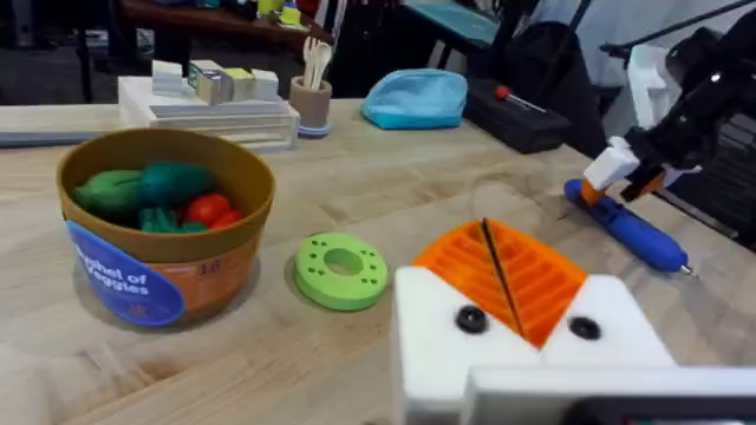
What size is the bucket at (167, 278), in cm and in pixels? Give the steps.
True size ≈ 15.4 cm
Edges: (165, 129), (165, 324)
Apparent size = 324 - 129 = 195 px
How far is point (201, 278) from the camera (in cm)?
28.6
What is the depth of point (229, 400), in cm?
28.5
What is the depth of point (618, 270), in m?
0.574
